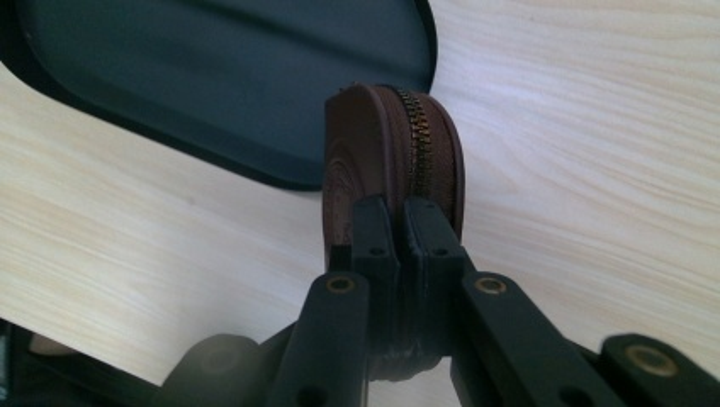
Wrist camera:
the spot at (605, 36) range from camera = 21.7 centimeters.
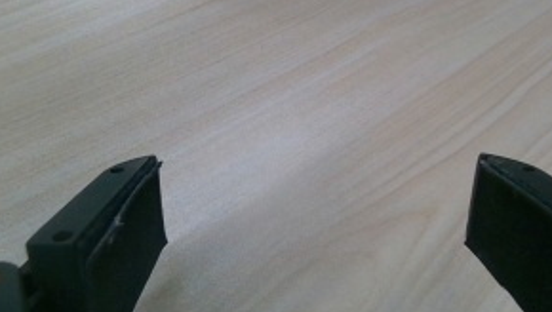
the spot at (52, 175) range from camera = 13.0 centimeters.
